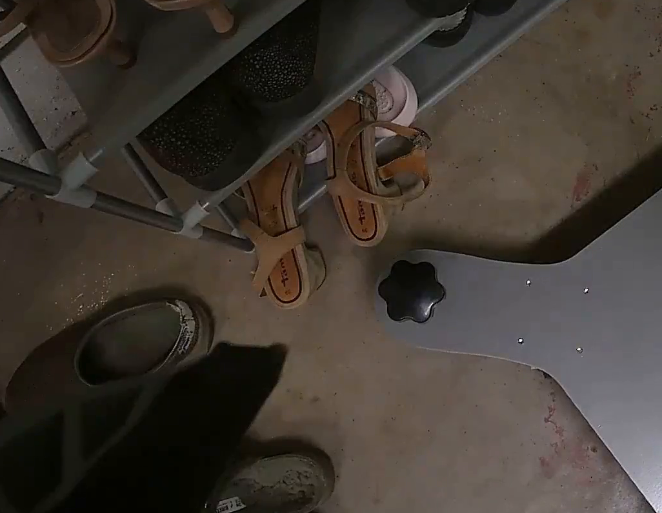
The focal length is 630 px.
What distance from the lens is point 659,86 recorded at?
2.209 feet

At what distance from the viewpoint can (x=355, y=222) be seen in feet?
2.30

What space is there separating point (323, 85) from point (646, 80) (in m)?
0.40

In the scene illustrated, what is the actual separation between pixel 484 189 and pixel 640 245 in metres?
0.20

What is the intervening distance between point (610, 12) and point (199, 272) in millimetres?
599

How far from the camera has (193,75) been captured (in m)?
0.42

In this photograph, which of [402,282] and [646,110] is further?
[646,110]

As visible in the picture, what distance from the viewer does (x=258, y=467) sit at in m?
0.71

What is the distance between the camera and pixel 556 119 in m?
0.70

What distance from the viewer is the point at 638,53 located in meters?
0.69

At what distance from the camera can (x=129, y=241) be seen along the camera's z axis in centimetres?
83.0

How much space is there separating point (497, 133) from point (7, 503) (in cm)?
70.4

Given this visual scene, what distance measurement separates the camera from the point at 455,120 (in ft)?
2.40

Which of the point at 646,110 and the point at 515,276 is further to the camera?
the point at 646,110

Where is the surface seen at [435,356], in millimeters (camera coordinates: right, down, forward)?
(114, 116, 715)

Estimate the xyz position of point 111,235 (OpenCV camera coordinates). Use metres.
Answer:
(-0.277, -0.025, 0.837)

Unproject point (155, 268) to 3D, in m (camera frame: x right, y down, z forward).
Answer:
(-0.216, 0.015, 0.816)

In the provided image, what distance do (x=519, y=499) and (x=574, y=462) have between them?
0.07 m

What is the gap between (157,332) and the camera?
29.74 inches

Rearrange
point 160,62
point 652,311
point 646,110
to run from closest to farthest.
point 160,62 < point 652,311 < point 646,110

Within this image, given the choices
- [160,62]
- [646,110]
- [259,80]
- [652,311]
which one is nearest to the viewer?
[160,62]

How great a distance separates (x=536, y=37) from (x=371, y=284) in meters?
0.36

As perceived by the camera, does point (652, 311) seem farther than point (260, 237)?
No
